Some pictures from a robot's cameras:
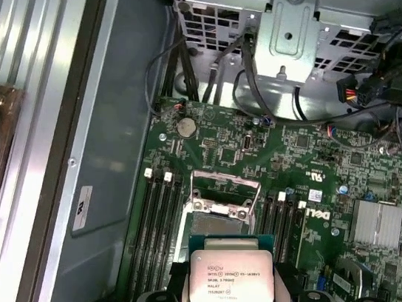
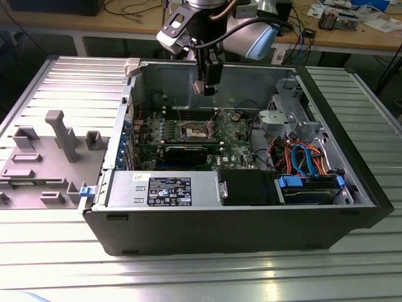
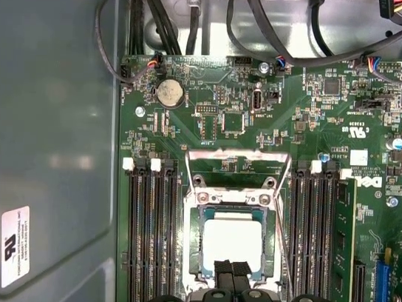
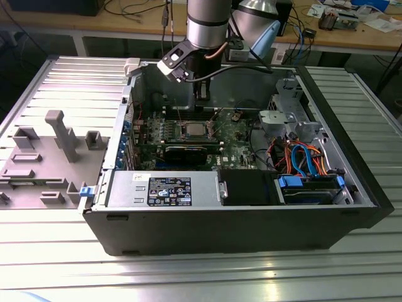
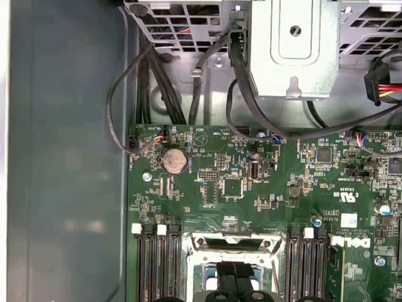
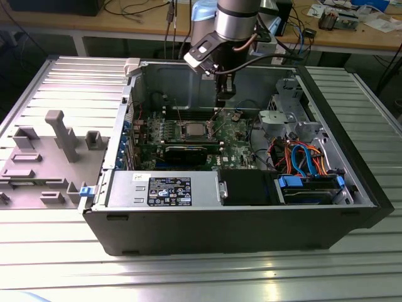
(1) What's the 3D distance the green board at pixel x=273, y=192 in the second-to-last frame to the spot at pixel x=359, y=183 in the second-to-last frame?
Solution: About 7.1 centimetres
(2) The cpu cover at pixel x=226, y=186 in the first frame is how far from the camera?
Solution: About 30.5 centimetres
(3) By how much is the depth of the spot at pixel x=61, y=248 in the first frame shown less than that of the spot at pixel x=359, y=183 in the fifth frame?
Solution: 7.2 centimetres
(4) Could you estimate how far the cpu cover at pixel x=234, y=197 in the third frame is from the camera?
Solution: About 21.8 centimetres
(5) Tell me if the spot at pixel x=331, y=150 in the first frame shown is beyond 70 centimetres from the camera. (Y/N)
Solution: N
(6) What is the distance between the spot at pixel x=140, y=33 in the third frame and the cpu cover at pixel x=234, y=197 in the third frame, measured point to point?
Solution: About 15.5 centimetres
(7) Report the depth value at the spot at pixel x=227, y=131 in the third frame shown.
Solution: About 22.5 centimetres
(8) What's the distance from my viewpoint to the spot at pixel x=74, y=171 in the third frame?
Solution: About 17.2 centimetres
